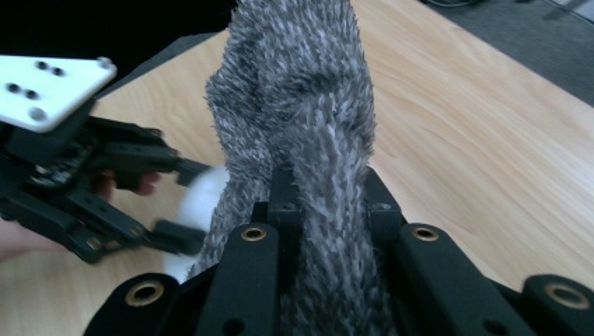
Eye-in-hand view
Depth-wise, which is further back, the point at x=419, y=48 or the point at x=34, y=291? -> The point at x=419, y=48
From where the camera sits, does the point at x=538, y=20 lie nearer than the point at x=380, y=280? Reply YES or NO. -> NO
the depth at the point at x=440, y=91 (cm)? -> Roughly 33.6 cm
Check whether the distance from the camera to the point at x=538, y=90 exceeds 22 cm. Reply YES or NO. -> YES
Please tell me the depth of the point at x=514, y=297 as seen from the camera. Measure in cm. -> Roughly 6.0 cm
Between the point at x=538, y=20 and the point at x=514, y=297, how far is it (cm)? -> Roughly 158.8 cm
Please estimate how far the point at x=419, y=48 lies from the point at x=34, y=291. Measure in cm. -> Roughly 49.1 cm
